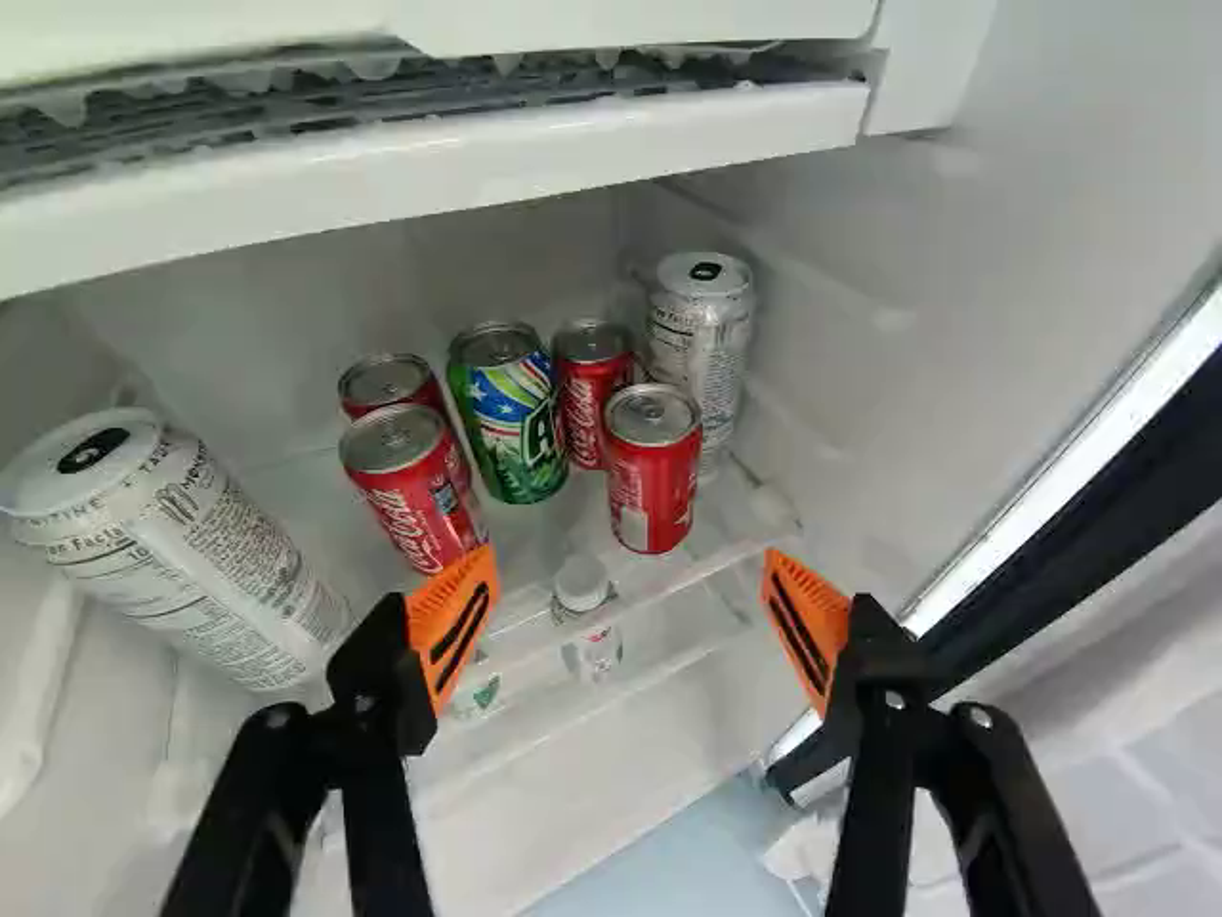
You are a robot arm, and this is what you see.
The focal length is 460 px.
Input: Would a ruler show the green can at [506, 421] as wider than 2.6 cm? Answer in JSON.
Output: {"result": true}
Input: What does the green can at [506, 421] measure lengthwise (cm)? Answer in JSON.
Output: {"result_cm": 12.0}
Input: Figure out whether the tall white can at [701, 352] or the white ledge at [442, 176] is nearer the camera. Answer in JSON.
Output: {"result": "white ledge"}
